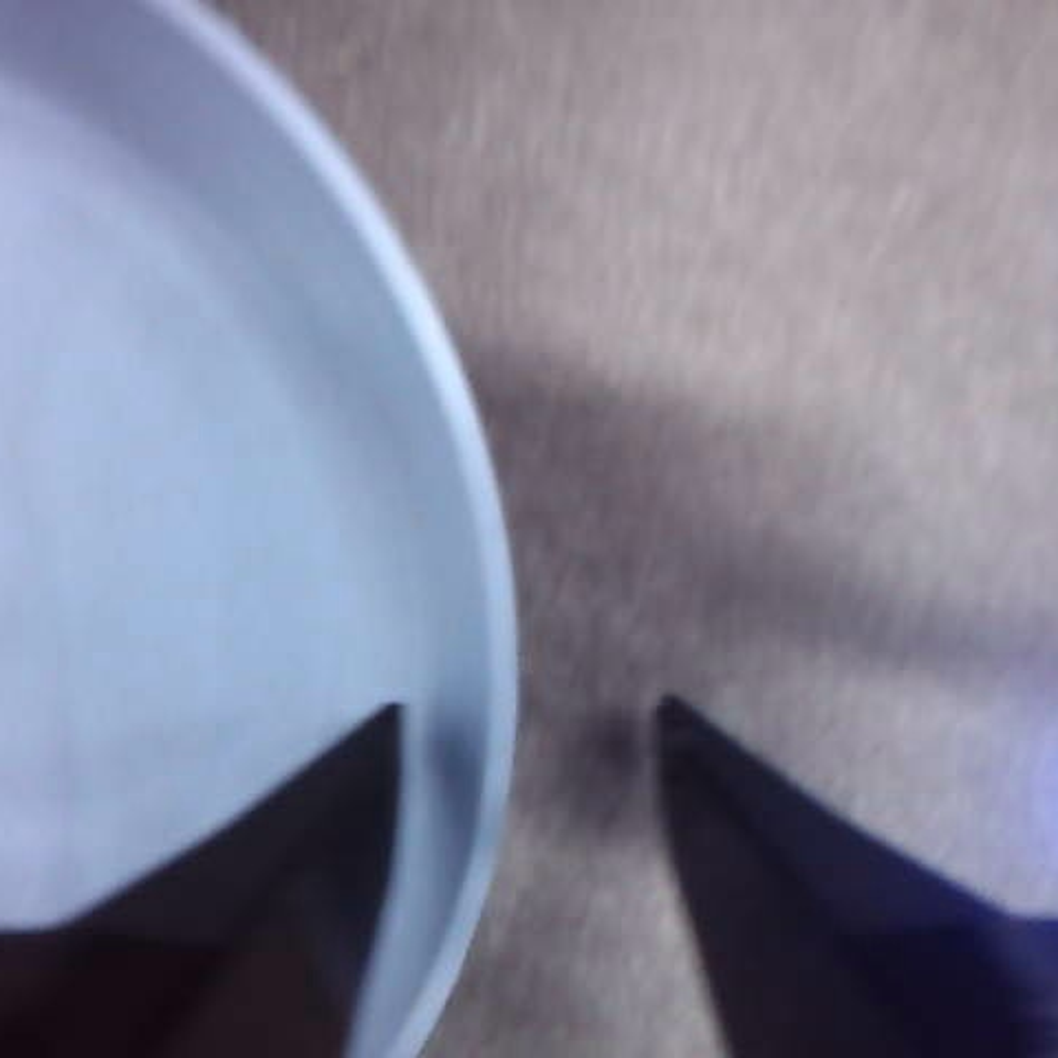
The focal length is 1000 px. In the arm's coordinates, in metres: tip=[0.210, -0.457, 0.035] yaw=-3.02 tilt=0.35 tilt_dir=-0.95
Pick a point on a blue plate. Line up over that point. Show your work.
Blue plate: at (78, 486)
Going straight down, the gripper lands at: (568, 723)
Offset right in the image ≈ -0.071 m
Offset up in the image ≈ 0.035 m
Image right, in the arm's axes = (cos(yaw), sin(yaw)) = (cos(-3.02), sin(-3.02)) = (-0.993, -0.121)
Image up, in the arm's axes = (-sin(yaw), cos(yaw)) = (0.121, -0.993)
Move = offset right × image right + offset up × image up = -0.071 × (-0.993, -0.121) + 0.035 × (0.121, -0.993) = (0.075, -0.026) m
New position = tip + move = (0.210, -0.457) + (0.075, -0.026) = (0.285, -0.483) m
Distance to move = √(0.075² + (-0.026)²) = 0.079 m
Lined up before the move (within 0.02 m)? 0.079 ≥ 0.02, so no
